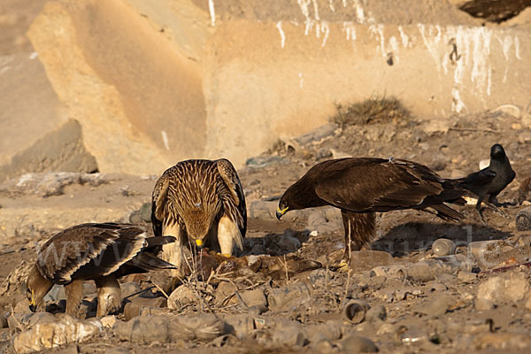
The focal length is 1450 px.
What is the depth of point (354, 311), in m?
8.633
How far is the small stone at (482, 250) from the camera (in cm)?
1238.3
